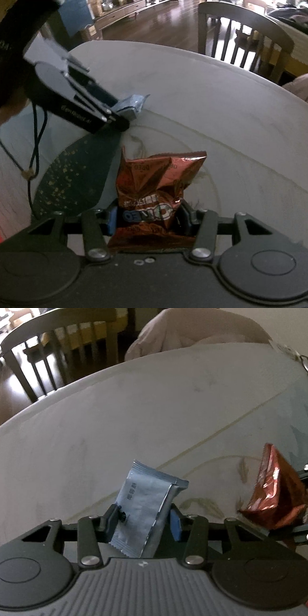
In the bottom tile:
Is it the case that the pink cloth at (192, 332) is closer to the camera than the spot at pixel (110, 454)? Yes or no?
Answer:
No
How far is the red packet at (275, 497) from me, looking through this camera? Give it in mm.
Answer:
About 120 millimetres
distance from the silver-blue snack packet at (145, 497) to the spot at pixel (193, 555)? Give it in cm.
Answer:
About 8.4 centimetres
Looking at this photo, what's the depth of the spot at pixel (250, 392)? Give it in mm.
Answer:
About 270 millimetres
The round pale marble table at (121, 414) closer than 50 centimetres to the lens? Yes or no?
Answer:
Yes
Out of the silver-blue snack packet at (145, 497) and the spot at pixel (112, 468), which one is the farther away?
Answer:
The spot at pixel (112, 468)
